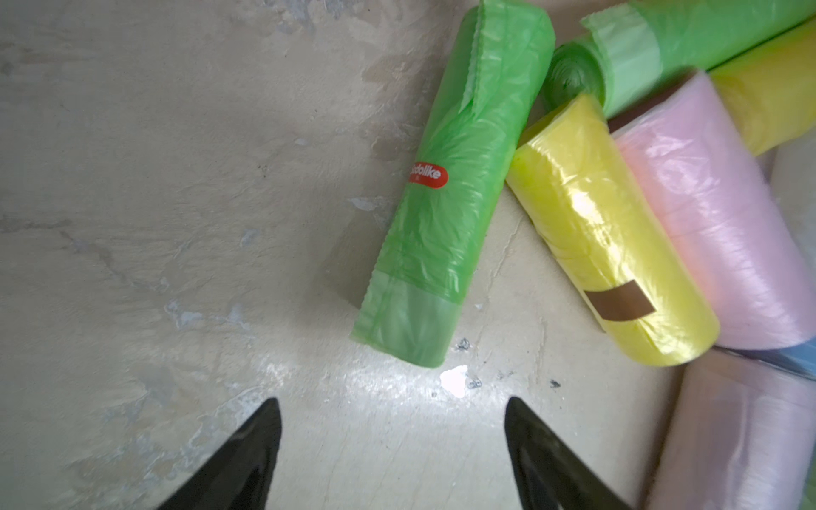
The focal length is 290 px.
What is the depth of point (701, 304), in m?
0.130
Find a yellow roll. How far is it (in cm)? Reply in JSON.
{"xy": [570, 181], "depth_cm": 12.0}
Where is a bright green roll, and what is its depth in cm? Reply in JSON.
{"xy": [505, 39], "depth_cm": 10.9}
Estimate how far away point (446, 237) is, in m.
0.112
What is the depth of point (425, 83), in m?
0.149
